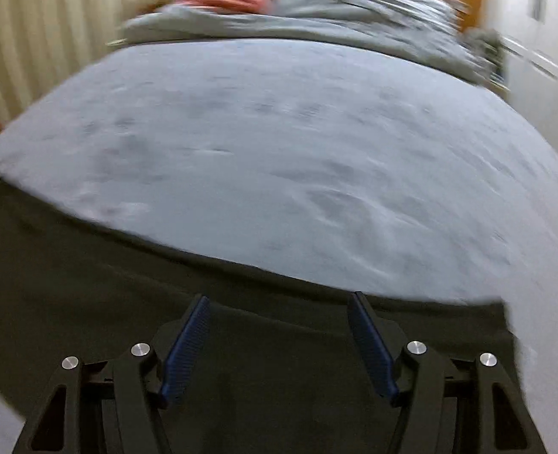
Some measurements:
<question>How far away does point column 121, row 367 sit from the point where this was shot?
A. 113 mm B. 60 mm</question>
<answer>B.</answer>
<question>Which of these is closer to the viewer: point column 360, row 165 or point column 60, row 291?
A. point column 60, row 291 B. point column 360, row 165</question>
<answer>A.</answer>
<question>Estimate the distance from the camera to point column 166, row 141.
A. 73 mm B. 140 mm C. 269 mm D. 515 mm</question>
<answer>C.</answer>
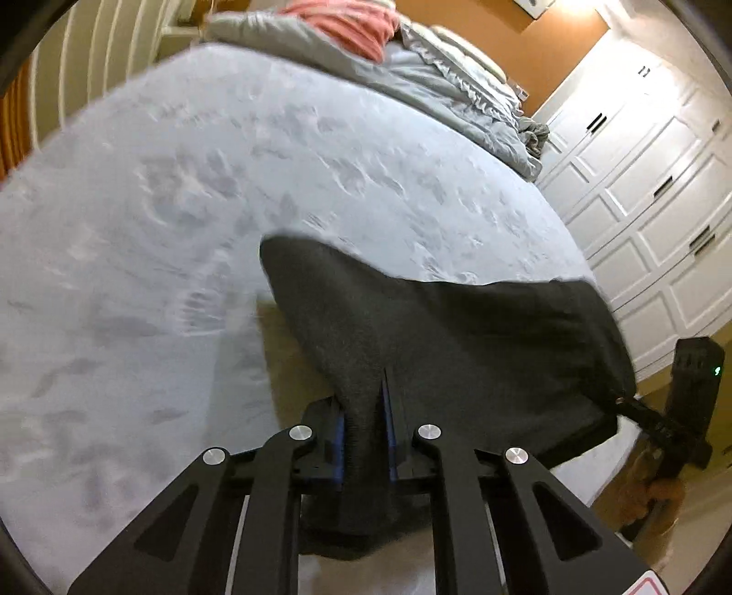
<question>How far away does point column 326, row 143 sit from the point where this was shot?
A. 221 mm B. 425 mm</question>
<answer>B.</answer>
<question>Which of these is closer to the viewer: point column 217, row 355 or point column 366, row 68?
A. point column 217, row 355 B. point column 366, row 68</question>
<answer>A.</answer>
<question>Estimate the distance from the camera to point column 470, row 180.
A. 2779 mm B. 319 mm C. 1350 mm D. 656 mm</question>
<answer>D.</answer>
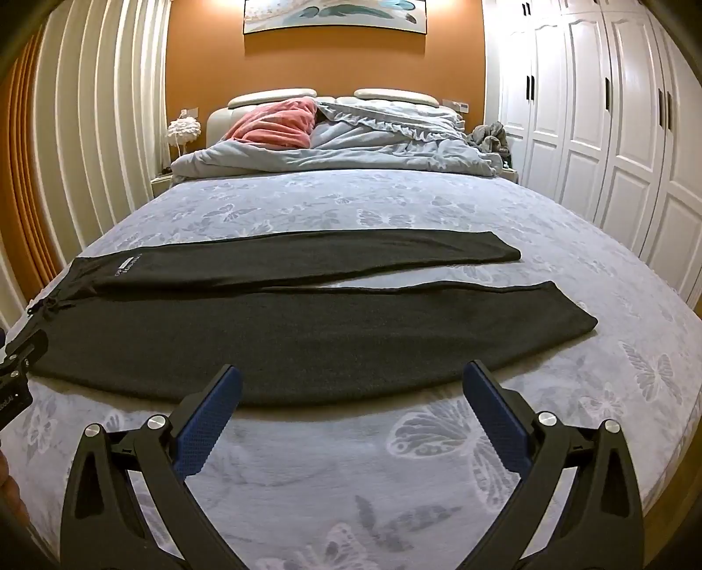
<question>How far away does point column 499, row 491 sit from the point where this was shot?
A. 116 mm B. 206 mm C. 365 mm</question>
<answer>A.</answer>
<question>Which of these is closer to the viewer: point column 155, row 301 or point column 377, row 331?
A. point column 377, row 331 B. point column 155, row 301</question>
<answer>A.</answer>
<question>Estimate the distance from the camera to point column 397, row 134.
A. 816 mm B. 553 mm C. 1205 mm</question>
<answer>C.</answer>
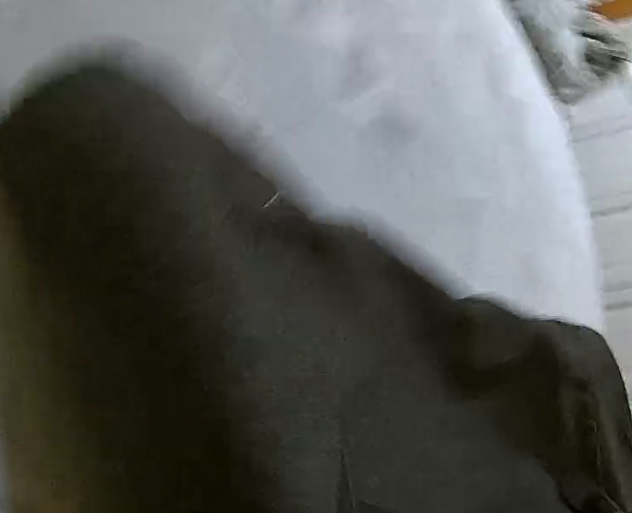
<question>How far away does point column 560, row 288 sit from the point where this was shot?
A. 617 mm B. 378 mm</question>
<answer>A.</answer>
<question>Which of these is closer to the viewer: point column 540, row 140 or point column 276, row 72?
A. point column 276, row 72 B. point column 540, row 140</question>
<answer>A.</answer>
<question>Estimate the distance from the camera to point column 535, row 49.
A. 584 mm B. 1124 mm</question>
<answer>B.</answer>
